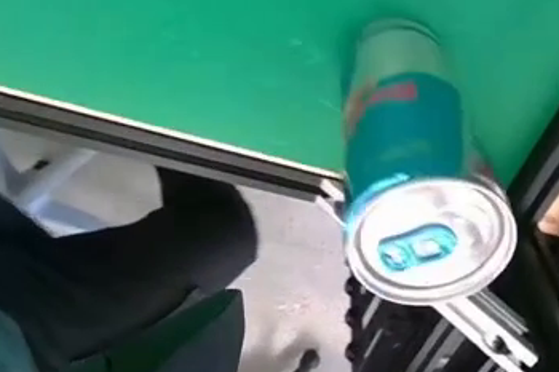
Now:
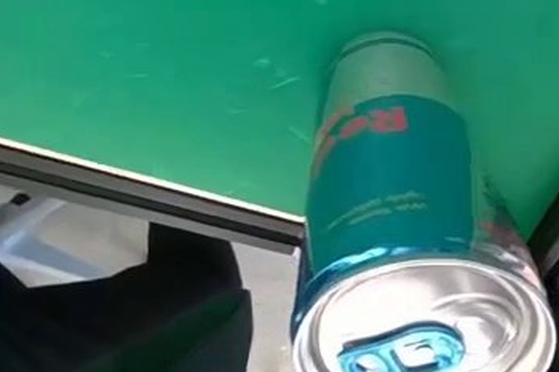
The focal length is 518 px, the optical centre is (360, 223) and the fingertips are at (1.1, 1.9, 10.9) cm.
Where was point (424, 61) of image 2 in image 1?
[430, 45]
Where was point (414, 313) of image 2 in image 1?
[426, 218]
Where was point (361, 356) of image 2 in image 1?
[390, 249]
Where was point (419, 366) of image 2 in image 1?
[428, 255]
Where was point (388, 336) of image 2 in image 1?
[409, 234]
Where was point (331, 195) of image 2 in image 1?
[370, 144]
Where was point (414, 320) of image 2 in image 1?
[426, 222]
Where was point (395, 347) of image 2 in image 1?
[412, 242]
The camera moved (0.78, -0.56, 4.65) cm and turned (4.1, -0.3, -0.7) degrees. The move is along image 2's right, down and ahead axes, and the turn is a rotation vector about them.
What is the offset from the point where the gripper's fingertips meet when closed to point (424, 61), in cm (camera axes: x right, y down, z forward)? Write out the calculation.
Same point in image 1: (430, 45)
Lens distortion: small
With the camera's turn undone = (430, 45) rotated by (-4.1, 0.3, 0.7) degrees = (433, 86)
Disparity in y = 86 − 61 = 25 px
Pixels from centre = 86 − 223 = -137 px
Depth = (focal length × move down − pixels from centre × move ahead) ÷ disparity = (518 × (-0.56) − (-137) × 4.65) ÷ 25 = (-290.08 − (-637.05)) ÷ 25 = 346.97 ÷ 25 = 13.9 cm
Right of the camera = (x − centre x) × depth ÷ focal length = (424 − 360) × 13.9 ÷ 518 = 1.7 cm
Down from the camera = (y − centre y) × depth ÷ focal length = (61 − 223) × 13.9 ÷ 518 = -4.3 cm
From the fingertips = (right, down, depth) − fingertips = (1.7, -4.3, 13.9) − (1.1, 1.9, 10.9) = (0.6, -6.2, 3.0) cm
Would the fingertips close on that exact spot? no
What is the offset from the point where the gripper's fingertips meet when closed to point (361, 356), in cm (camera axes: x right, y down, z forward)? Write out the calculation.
Same point in image 1: (390, 249)
Lens distortion: small
With the camera's turn undone = (390, 249) rotated by (-4.1, 0.3, 0.7) degrees = (392, 287)
Disparity in y = 287 − 356 = -69 px
Pixels from centre = 287 − 223 = 64 px
Depth = (focal length × move down − pixels from centre × move ahead) ÷ disparity = (518 × (-0.56) − 64 × 4.65) ÷ (-69) = (-290.08 − 297.6) ÷ (-69) = -587.68 ÷ (-69) = 8.5 cm
Right of the camera = (x − centre x) × depth ÷ focal length = (361 − 360) × 8.5 ÷ 518 = 0.0 cm
Down from the camera = (y − centre y) × depth ÷ focal length = (356 − 223) × 8.5 ÷ 518 = 2.2 cm
From the fingertips = (right, down, depth) − fingertips = (0.0, 2.2, 8.5) − (1.1, 1.9, 10.9) = (-1.1, 0.3, -2.4) cm
Would the fingertips close on that exact spot? yes
